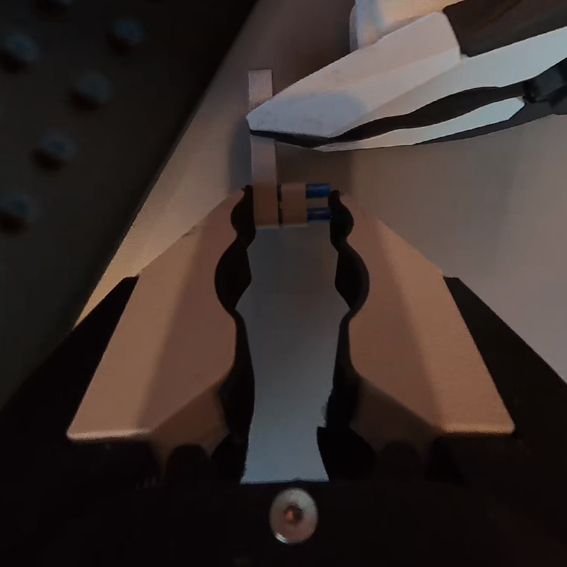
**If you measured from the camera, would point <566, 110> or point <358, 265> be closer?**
Of point <358, 265> and point <566, 110>, the one nearer the lens is point <358, 265>.

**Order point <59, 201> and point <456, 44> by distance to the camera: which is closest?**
Looking at point <59, 201> and point <456, 44>, what sits nearer the lens is point <456, 44>.

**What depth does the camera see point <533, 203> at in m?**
Relative to the camera, point <533, 203> sits at a depth of 0.181 m.

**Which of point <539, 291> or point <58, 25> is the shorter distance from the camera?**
Between point <539, 291> and point <58, 25>, the lens is nearest to point <58, 25>.

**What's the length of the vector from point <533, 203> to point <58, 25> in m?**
The Euclidean distance from point <533, 203> to point <58, 25> measures 0.200 m.

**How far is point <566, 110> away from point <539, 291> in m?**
The 3D distance between point <566, 110> and point <539, 291> comes to 0.080 m.

